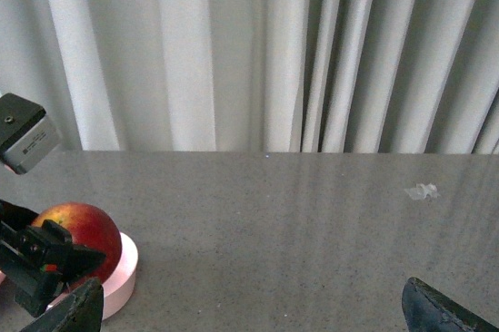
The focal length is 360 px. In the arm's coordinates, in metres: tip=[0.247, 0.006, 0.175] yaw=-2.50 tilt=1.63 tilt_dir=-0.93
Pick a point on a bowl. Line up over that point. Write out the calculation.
Bowl: pixel (121, 275)
Spot straight below the gripper: below the image
Offset right in the image ≈ -0.120 m
Offset up in the image ≈ 0.228 m
Image right, in the arm's axes = (cos(yaw), sin(yaw)) = (cos(-2.50), sin(-2.50)) = (-0.801, -0.598)
Image up, in the arm's axes = (-sin(yaw), cos(yaw)) = (0.598, -0.801)
Move = offset right × image right + offset up × image up = -0.120 × (-0.801, -0.598) + 0.228 × (0.598, -0.801) = (0.232, -0.111) m
Goal = tip + move = (0.247, 0.006) + (0.232, -0.111) = (0.479, -0.105) m
Distance to move = √(0.232² + (-0.111)²) = 0.257 m
Lined up to begin with (within 0.02 m)? 0.257 ≥ 0.02, so no
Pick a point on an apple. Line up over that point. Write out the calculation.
Apple: pixel (81, 230)
Spot straight below the gripper: below the image
Offset right in the image ≈ -0.130 m
Offset up in the image ≈ 0.183 m
Image right, in the arm's axes = (cos(yaw), sin(yaw)) = (cos(-2.50), sin(-2.50)) = (-0.801, -0.598)
Image up, in the arm's axes = (-sin(yaw), cos(yaw)) = (0.598, -0.801)
Move = offset right × image right + offset up × image up = -0.130 × (-0.801, -0.598) + 0.183 × (0.598, -0.801) = (0.214, -0.069) m
Goal = tip + move = (0.247, 0.006) + (0.214, -0.069) = (0.461, -0.063) m
Distance to move = √(0.214² + (-0.069)²) = 0.225 m
Lined up to begin with (within 0.02 m)? 0.225 ≥ 0.02, so no
